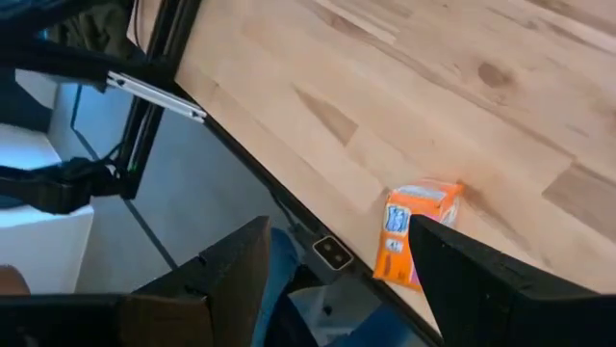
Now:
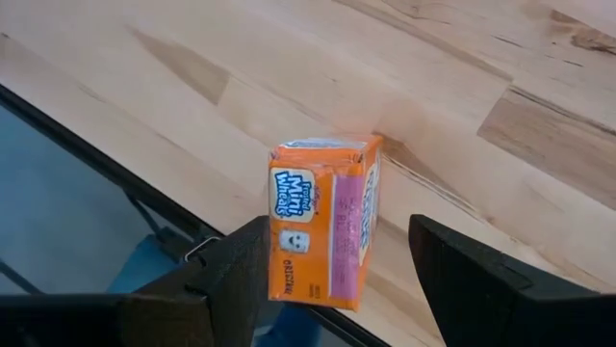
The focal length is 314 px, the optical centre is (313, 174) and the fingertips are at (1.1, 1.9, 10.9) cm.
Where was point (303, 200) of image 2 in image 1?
[402, 223]
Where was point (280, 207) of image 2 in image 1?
[388, 225]
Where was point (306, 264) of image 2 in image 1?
[399, 259]
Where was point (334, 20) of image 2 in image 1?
[438, 100]
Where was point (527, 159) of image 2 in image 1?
[586, 221]
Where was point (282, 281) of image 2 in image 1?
[383, 268]
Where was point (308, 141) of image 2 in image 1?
[410, 189]
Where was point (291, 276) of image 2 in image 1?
[389, 265]
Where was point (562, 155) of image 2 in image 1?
out of view
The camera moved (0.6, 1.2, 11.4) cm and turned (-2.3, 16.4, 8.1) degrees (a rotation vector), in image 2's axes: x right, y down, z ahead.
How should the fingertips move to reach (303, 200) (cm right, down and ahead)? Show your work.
Match in image 1: (402, 223)
Lens distortion: small
Without the rotation = (402, 223) rotated by (2.3, -16.4, -8.1) degrees = (315, 202)
Shift in x = 315 - 303 = 12 px
Pixels from centre = 315 - 313 = 2 px
Depth = (focal length * move right - pixels from centre * move ahead) / shift = (314 * 0.6 - 2 * 11.4) / 12 = (188.4 - 22.8) / 12 = 165.6 / 12 = 13.8 cm
Right of the camera = (x - centre x) * depth / focal length = (303 - 313) * 13.8 / 314 = -0.4 cm
Down from the camera = (y - centre y) * depth / focal length = (200 - 174) * 13.8 / 314 = 1.1 cm
Offset = (right, down, depth) - fingertips = (-0.4, 1.1, 13.8) - (1.1, 1.9, 10.9) = (-1.5, -0.8, 2.9) cm
Between the fingers? no
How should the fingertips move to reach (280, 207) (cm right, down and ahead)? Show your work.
Match in image 1: (388, 225)
Lens distortion: small
Without the rotation = (388, 225) rotated by (2.3, -16.4, -8.1) degrees = (302, 206)
Shift in x = 302 - 280 = 22 px
Pixels from centre = 302 - 313 = -11 px
Depth = (focal length * move right - pixels from centre * move ahead) / shift = (314 * 0.6 - (-11) * 11.4) / 22 = (188.4 - (-125.4)) / 22 = 313.8 / 22 = 14.3 cm
Right of the camera = (x - centre x) * depth / focal length = (280 - 313) * 14.3 / 314 = -1.5 cm
Down from the camera = (y - centre y) * depth / focal length = (207 - 174) * 14.3 / 314 = 1.5 cm
Offset = (right, down, depth) - fingertips = (-1.5, 1.5, 14.3) - (1.1, 1.9, 10.9) = (-2.6, -0.4, 3.4) cm
Between the fingers? no
